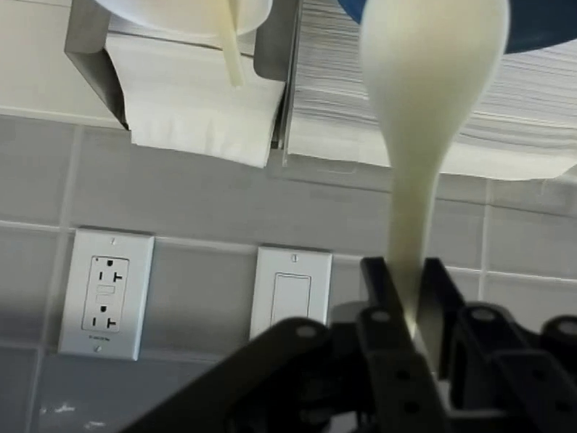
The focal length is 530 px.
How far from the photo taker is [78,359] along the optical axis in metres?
0.471

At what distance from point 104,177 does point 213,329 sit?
171 mm

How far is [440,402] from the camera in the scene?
0.291ft

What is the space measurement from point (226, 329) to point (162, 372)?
0.218ft

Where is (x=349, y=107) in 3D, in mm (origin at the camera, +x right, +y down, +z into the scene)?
(46, -81, 397)

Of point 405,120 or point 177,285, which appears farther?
point 177,285

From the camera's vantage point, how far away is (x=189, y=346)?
0.480 metres

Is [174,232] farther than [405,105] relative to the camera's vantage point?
Yes

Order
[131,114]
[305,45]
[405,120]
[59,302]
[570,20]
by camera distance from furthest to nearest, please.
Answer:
[59,302] > [131,114] > [305,45] > [570,20] > [405,120]

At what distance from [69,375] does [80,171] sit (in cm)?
18.1

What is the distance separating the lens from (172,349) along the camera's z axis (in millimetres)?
479

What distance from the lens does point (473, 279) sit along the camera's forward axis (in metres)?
0.510

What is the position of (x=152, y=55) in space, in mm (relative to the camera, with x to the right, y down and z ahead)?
(-92, -109, 367)

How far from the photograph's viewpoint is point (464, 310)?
0.127m

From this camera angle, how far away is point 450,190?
0.519 m

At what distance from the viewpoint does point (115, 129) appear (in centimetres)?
50.2

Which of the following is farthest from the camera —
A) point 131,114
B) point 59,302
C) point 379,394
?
point 59,302

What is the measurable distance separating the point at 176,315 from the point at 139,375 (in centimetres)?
6.0

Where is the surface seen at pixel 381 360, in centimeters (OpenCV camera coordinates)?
(1.8, 2.8, 10.1)

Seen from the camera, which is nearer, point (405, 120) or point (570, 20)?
point (405, 120)

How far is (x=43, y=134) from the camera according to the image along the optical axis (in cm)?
49.5

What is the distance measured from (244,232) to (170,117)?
0.124m
